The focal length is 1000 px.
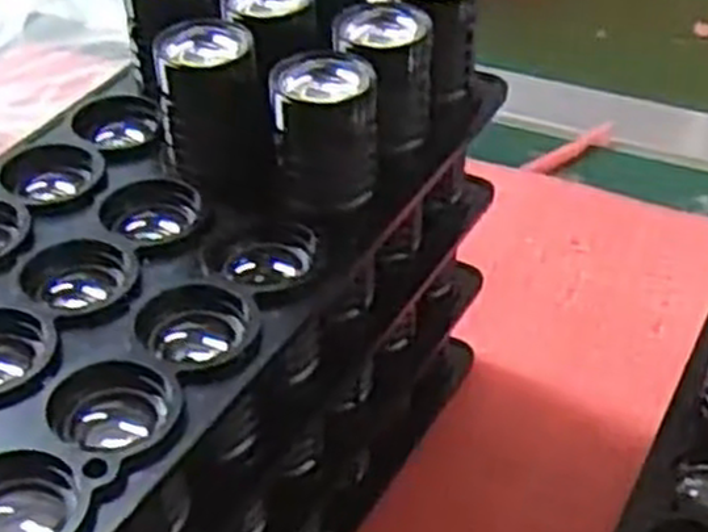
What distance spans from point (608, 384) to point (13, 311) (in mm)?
204

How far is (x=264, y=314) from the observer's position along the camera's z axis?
0.212 metres

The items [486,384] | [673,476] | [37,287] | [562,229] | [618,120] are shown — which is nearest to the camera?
[37,287]

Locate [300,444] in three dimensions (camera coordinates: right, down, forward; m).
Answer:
(-0.014, 0.046, 0.252)

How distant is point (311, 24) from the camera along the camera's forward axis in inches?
9.90

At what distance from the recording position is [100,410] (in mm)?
194

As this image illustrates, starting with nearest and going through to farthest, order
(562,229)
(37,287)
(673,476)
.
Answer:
(37,287), (673,476), (562,229)

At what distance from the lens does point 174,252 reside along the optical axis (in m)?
0.229

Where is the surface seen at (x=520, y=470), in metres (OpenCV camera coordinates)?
(0.051, 0.063, 0.305)

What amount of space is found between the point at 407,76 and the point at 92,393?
0.107 m

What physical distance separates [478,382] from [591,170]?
6.20 inches

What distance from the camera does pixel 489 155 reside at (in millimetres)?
451

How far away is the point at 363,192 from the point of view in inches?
9.32

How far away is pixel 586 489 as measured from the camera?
11.87 inches

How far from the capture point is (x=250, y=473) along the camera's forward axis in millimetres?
230

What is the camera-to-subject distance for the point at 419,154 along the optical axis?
0.849ft

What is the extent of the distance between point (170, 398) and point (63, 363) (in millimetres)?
25

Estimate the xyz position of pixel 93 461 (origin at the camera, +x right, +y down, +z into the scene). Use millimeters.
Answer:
(-47, 36, 177)

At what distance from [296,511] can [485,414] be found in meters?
0.086

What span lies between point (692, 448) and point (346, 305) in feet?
0.339

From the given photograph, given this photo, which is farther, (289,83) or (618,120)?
(618,120)

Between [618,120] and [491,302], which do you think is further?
[618,120]
